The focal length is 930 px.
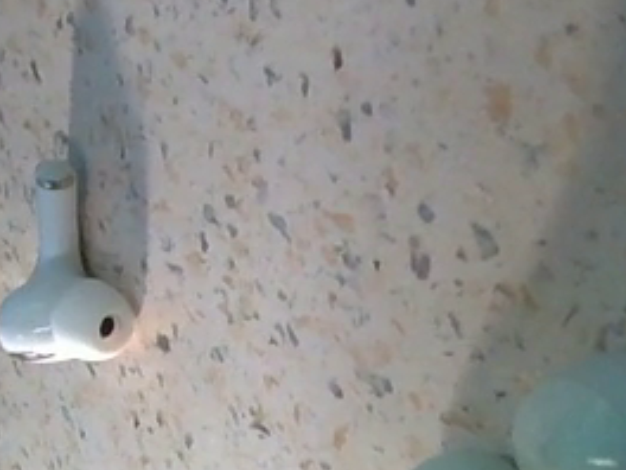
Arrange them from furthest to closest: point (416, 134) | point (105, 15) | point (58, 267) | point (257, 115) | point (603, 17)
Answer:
point (58, 267) > point (105, 15) > point (257, 115) > point (416, 134) > point (603, 17)

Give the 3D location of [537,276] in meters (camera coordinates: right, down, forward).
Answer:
(0.021, 0.004, 0.083)

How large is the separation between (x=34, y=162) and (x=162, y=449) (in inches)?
2.09

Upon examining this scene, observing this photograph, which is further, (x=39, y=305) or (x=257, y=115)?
(x=39, y=305)

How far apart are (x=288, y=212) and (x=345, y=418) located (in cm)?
2.6

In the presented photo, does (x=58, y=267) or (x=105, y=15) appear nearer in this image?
(x=105, y=15)

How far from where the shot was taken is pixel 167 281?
140mm

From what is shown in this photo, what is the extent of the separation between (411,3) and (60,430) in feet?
0.447

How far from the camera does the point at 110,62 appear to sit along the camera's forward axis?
135 millimetres

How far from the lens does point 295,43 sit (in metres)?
0.102

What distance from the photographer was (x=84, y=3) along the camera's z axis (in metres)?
0.136

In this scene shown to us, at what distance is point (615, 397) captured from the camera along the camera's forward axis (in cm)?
6.6

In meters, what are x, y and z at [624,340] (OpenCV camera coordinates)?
(0.027, 0.009, 0.078)

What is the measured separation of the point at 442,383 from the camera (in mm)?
98

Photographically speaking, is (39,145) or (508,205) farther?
(39,145)

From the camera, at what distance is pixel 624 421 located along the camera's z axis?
6.5cm

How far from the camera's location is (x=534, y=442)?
72 millimetres

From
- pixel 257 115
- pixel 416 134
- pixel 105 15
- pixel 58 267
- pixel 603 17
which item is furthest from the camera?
pixel 58 267

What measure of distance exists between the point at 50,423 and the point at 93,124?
0.077 m

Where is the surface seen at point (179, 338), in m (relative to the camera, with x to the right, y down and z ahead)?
(-0.019, 0.015, 0.142)

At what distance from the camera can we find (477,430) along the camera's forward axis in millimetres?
96

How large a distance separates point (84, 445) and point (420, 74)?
0.124 m
